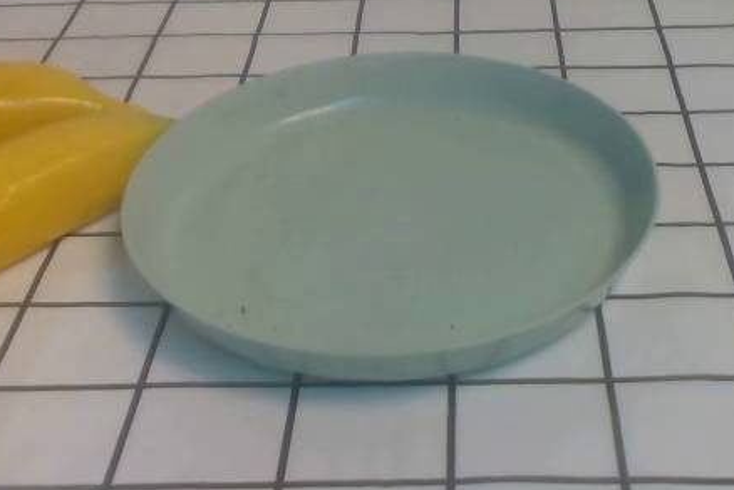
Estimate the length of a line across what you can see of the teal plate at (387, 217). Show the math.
True span ≈ 19.0 cm
Edge pixels: (123, 217), (652, 217)
Span in the image = 652 - 123 = 529 px
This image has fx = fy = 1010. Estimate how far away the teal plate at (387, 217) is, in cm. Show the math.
Distance from the camera = focal length · true span / span in the image = 1010 · 19.0 / 529 = 36.3 cm
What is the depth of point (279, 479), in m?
0.30
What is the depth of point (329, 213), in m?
0.39
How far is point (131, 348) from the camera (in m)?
0.34
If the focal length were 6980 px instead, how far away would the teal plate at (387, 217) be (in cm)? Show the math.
Distance from the camera = focal length · true span / span in the image = 6980 · 19.0 / 529 = 250.7 cm
